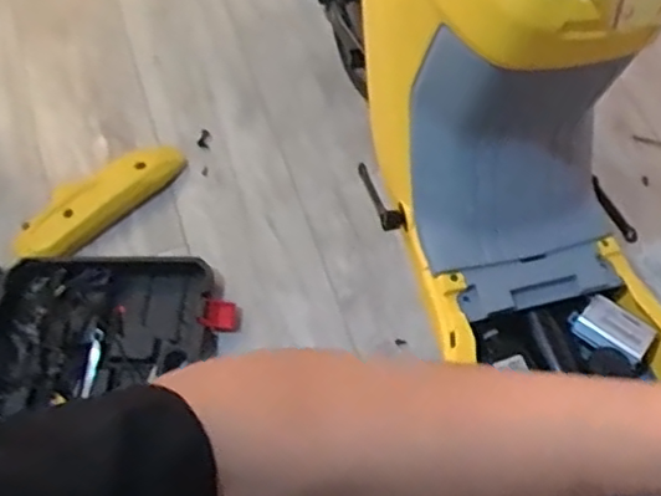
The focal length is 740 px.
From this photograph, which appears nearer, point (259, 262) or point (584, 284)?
point (584, 284)

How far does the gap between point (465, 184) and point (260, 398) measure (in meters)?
0.531

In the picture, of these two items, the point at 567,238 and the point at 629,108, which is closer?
the point at 567,238

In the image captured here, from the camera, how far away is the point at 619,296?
87.0 centimetres

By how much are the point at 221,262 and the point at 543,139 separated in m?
0.566

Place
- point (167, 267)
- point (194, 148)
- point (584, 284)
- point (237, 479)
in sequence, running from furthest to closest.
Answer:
point (194, 148), point (167, 267), point (584, 284), point (237, 479)

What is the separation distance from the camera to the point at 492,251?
0.829m

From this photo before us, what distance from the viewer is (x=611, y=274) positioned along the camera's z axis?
0.847 m

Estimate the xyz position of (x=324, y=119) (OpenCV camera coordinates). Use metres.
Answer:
(-0.009, -0.208, 1.205)

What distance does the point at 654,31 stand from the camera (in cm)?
66.4

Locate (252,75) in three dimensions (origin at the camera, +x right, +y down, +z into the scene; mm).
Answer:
(-138, -309, 1333)

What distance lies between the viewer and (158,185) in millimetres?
1208

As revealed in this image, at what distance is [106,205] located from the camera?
1179 millimetres

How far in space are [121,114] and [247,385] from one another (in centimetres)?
104.5

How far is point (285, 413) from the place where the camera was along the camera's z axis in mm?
307

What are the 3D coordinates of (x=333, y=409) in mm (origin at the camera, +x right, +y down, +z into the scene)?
(1, 67, 307)

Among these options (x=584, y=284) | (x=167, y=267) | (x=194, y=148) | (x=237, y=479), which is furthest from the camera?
(x=194, y=148)

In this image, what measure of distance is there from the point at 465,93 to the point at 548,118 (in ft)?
0.302

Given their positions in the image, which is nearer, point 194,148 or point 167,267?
point 167,267

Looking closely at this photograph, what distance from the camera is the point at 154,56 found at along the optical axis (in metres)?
1.417

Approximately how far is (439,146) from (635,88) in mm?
576

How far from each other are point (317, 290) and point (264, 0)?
68.5 centimetres

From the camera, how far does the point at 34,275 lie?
1122mm
